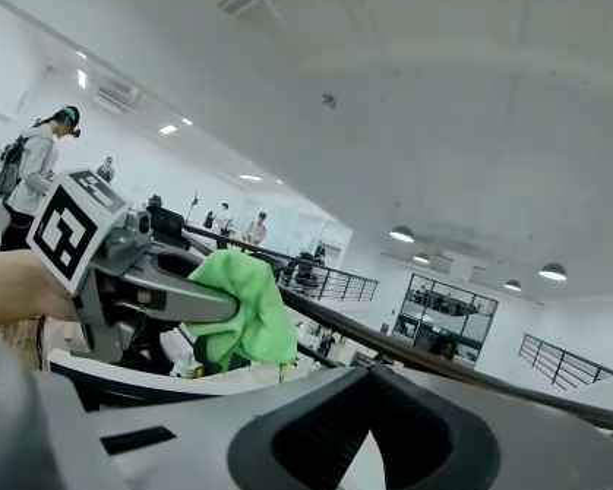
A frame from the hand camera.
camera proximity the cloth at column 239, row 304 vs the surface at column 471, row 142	The cloth at column 239, row 304.
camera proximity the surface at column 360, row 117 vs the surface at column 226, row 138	The surface at column 360, row 117.
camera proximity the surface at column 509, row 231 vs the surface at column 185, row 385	The surface at column 185, row 385.
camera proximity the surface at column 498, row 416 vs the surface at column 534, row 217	The surface at column 498, row 416.
